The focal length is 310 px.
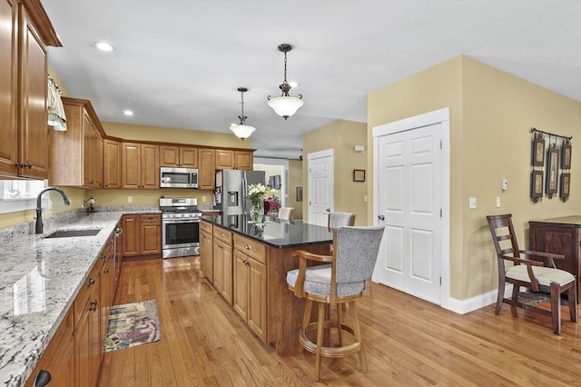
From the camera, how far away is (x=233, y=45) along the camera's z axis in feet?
9.50

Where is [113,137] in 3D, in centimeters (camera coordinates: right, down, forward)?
(-316, -100, 550)

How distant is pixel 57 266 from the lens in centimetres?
149

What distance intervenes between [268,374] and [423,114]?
298 cm

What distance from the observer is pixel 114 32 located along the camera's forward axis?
2645mm

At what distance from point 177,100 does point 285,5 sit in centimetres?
272

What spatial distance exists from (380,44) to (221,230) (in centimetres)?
243

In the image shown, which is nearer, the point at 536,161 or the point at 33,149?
the point at 33,149

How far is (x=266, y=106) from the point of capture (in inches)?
190

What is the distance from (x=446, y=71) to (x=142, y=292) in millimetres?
4265

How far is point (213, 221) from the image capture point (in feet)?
11.9

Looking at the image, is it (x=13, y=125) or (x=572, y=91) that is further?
(x=572, y=91)

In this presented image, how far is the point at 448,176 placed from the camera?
10.4ft

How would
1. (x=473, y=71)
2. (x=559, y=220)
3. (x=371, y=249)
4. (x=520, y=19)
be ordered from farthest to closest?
(x=559, y=220)
(x=473, y=71)
(x=520, y=19)
(x=371, y=249)

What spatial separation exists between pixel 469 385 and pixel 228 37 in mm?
3188

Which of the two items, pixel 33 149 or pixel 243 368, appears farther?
pixel 243 368

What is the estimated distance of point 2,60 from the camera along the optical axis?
4.47 ft

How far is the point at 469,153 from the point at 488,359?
1.88 metres

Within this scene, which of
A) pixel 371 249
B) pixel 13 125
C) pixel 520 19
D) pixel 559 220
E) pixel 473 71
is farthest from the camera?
pixel 559 220

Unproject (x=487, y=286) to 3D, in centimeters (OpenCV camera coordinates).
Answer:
(212, 100, 331)

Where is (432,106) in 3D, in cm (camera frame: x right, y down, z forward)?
(155, -94, 336)

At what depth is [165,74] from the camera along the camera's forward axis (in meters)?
3.53

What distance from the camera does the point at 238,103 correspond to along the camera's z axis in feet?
15.1
